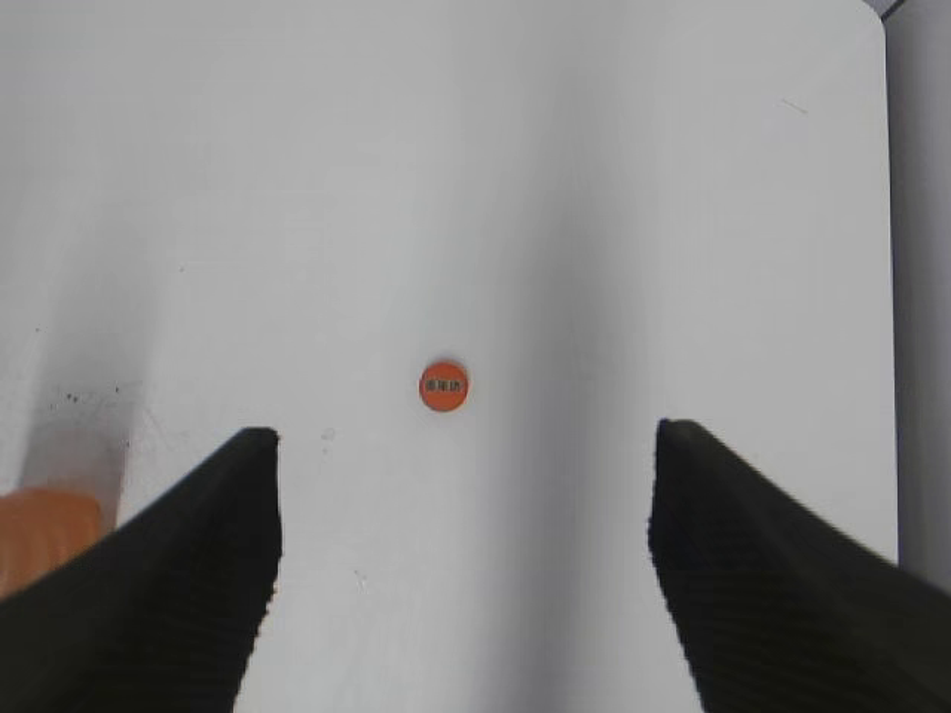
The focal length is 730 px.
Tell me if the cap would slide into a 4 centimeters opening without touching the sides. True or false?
True

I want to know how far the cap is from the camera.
Around 43.3 centimeters

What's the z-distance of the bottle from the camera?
Around 37.3 centimeters

